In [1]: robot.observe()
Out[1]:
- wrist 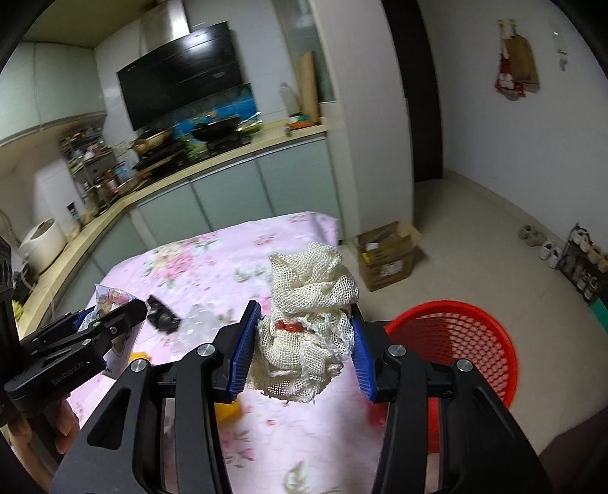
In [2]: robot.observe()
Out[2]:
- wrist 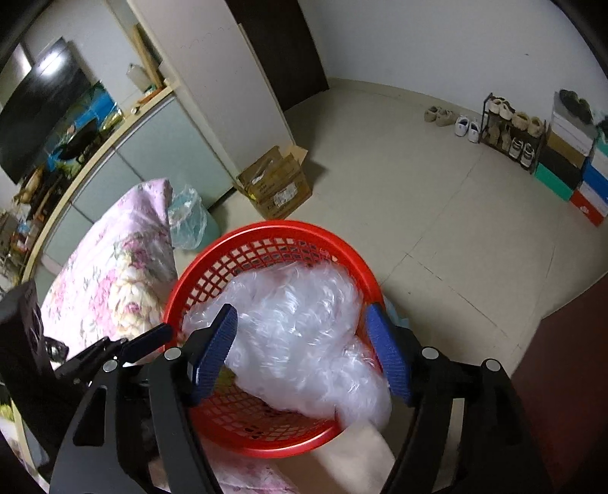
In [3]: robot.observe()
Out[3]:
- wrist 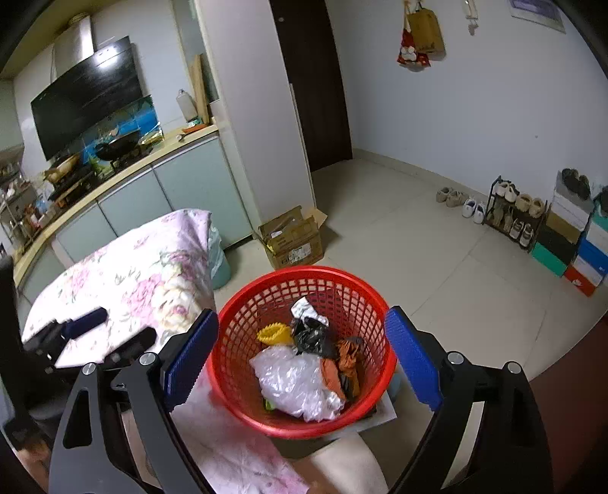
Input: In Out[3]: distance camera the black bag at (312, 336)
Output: 0.28 m
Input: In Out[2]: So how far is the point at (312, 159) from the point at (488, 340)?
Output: 1.28 m
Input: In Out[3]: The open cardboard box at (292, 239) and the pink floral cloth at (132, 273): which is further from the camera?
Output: the open cardboard box
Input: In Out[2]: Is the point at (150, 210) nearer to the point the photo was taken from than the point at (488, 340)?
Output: yes
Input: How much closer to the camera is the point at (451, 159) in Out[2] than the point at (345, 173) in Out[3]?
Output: 1.03 m
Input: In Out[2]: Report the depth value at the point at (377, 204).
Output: 1.01 m
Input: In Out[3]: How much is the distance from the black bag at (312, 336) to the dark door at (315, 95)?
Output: 2.13 m
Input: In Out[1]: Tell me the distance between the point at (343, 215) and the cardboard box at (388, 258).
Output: 0.42 m
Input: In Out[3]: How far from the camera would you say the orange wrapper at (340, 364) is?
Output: 0.25 m
